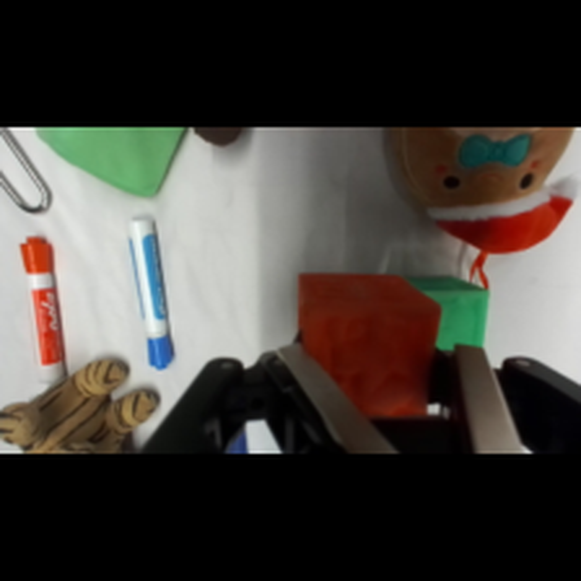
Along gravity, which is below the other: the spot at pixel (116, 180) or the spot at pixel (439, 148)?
The spot at pixel (116, 180)
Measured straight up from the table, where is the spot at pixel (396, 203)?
0.0 centimeters
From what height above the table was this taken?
25.8 centimeters
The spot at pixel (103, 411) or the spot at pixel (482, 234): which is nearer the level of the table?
The spot at pixel (103, 411)
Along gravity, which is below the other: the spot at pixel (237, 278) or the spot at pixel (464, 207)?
The spot at pixel (237, 278)
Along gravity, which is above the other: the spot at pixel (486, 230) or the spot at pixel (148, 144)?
The spot at pixel (486, 230)
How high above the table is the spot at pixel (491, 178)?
7.0 centimeters
